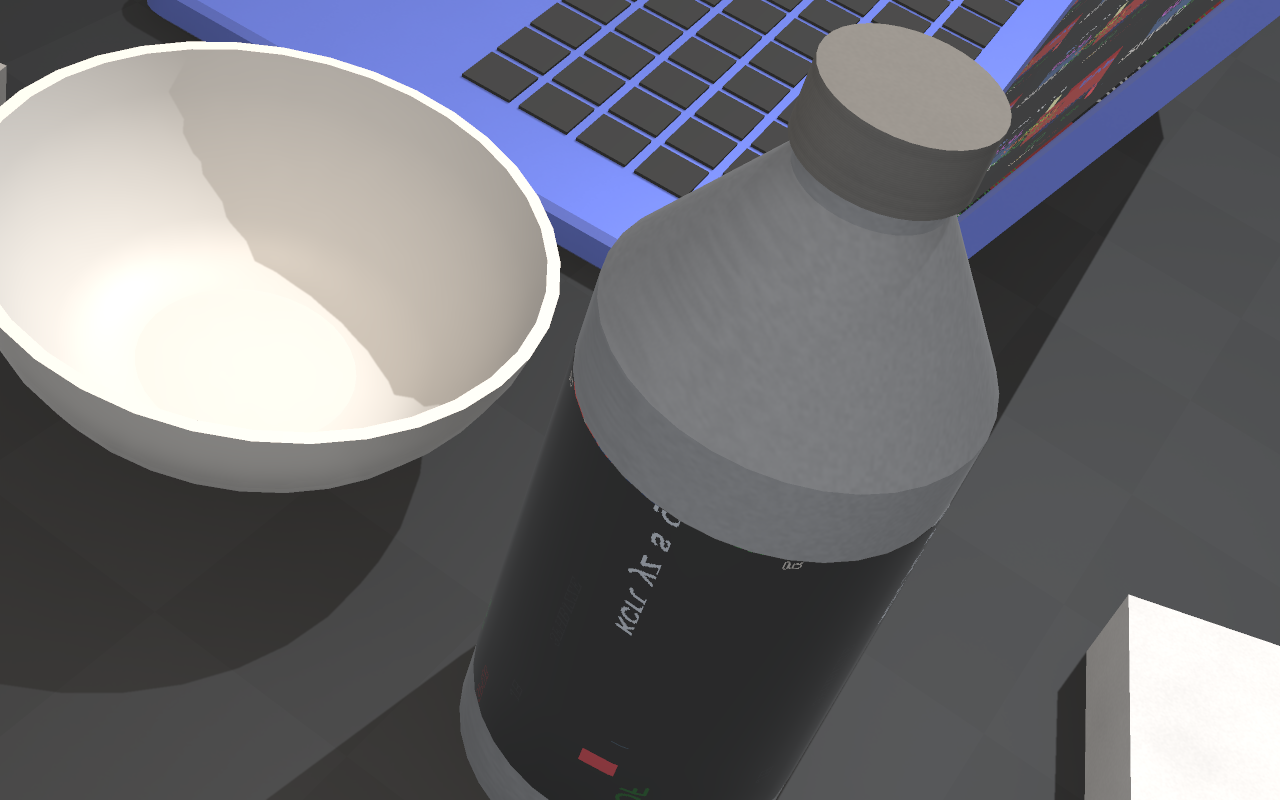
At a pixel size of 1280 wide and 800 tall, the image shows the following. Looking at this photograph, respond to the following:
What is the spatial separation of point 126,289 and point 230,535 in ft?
0.239

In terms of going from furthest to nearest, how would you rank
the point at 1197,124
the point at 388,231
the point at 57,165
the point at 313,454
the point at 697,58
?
the point at 1197,124
the point at 697,58
the point at 388,231
the point at 57,165
the point at 313,454

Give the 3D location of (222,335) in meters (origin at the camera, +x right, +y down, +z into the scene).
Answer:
(-0.098, -0.015, 0.411)

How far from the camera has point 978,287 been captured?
0.509 meters

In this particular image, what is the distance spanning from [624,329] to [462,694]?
0.118 m

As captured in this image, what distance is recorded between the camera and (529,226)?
1.325ft

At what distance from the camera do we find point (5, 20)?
1.564 feet

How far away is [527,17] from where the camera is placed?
0.523 meters

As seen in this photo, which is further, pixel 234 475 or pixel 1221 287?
pixel 1221 287

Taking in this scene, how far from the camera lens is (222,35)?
48.6cm

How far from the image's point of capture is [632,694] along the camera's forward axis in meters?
0.305

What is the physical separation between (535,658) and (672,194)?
0.195 metres

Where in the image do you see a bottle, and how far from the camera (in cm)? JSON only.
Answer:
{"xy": [748, 447], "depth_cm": 26.3}

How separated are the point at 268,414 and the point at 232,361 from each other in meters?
0.018

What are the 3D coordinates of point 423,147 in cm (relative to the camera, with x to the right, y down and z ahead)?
(-5.2, -6.1, 42.5)

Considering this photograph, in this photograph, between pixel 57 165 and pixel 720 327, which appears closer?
pixel 720 327

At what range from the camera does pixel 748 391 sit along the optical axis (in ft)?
0.861

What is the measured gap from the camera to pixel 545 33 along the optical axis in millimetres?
520
